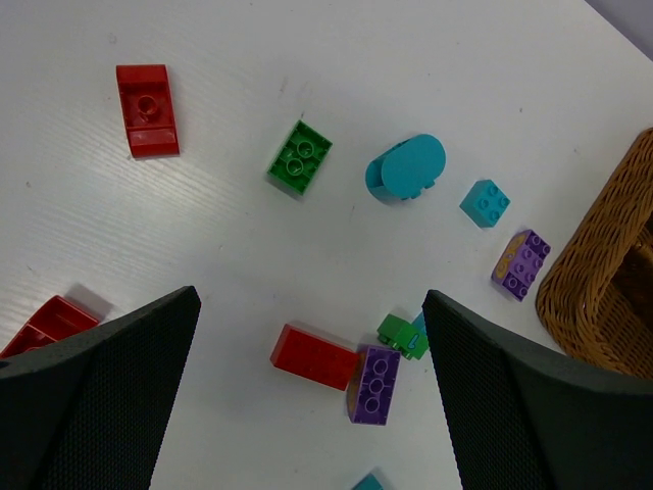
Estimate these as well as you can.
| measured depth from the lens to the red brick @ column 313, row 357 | 12.2 inches |
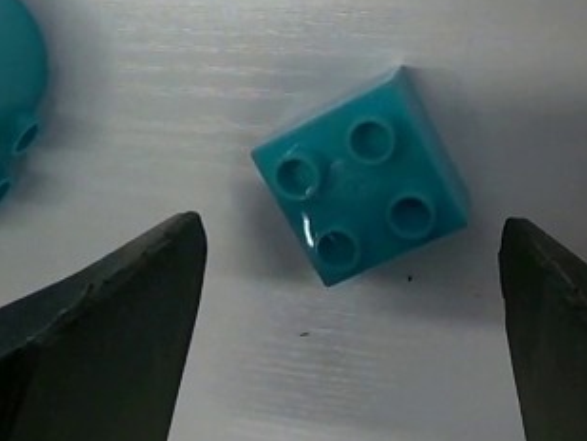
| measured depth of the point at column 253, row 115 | 6.2 inches |
